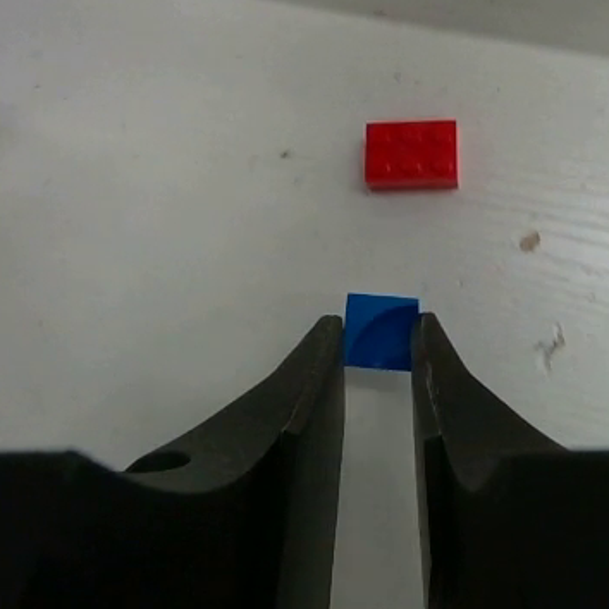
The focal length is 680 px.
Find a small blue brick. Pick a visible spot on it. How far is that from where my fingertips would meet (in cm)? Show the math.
Where the fingertips would meet: at (380, 330), depth ≈ 14.9 cm
Small blue brick: at (379, 322), depth ≈ 15.0 cm
Forward = object depth - fingertip depth = 15.0 - 14.9 = 0.1 cm
Right of the fingertips ≈ 0.0 cm
Down from the fingertips ≈ -0.2 cm
Total distance = √(forward² + right² + down²) = √(0.1² + 0.0² + (-0.2)²) = 0.2 cm
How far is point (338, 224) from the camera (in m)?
0.181
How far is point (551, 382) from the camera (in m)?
0.167
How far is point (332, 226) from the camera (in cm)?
18.2
